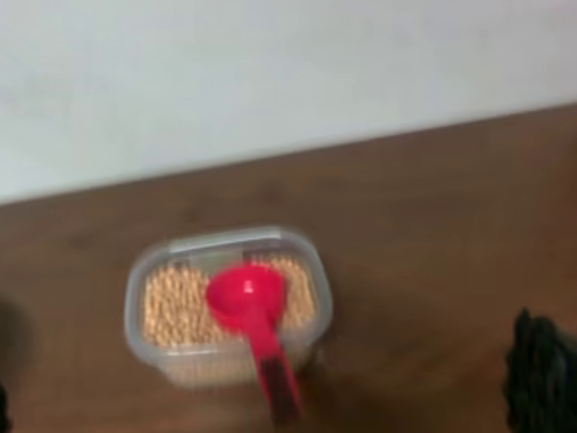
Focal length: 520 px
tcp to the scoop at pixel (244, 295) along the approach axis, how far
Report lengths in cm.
27.8
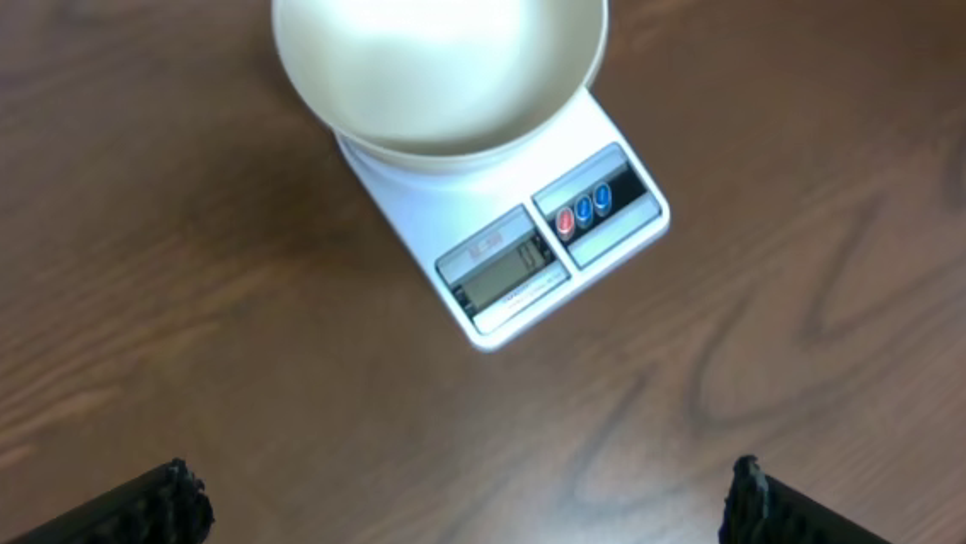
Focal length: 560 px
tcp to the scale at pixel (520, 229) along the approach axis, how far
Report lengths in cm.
25.7
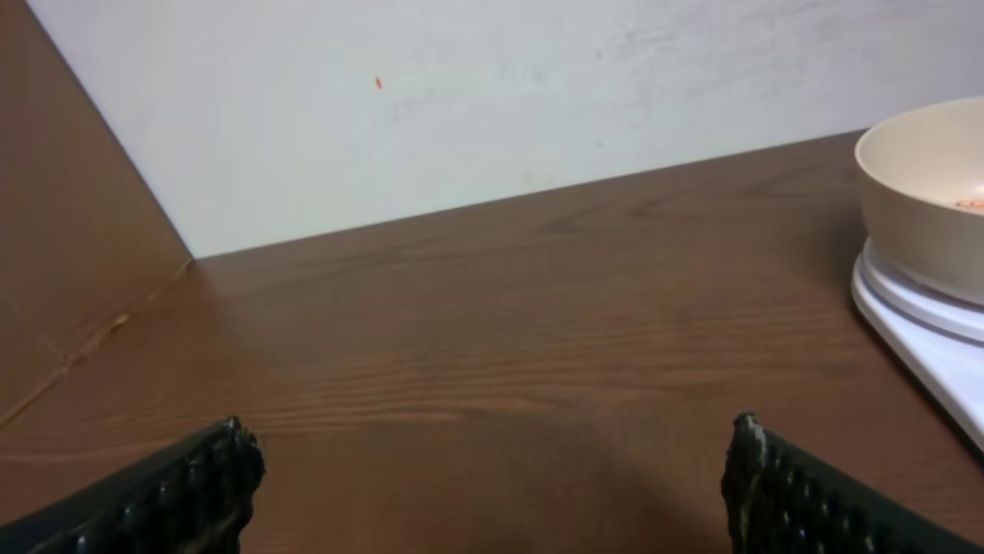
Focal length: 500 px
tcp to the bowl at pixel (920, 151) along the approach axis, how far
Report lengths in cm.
25.2
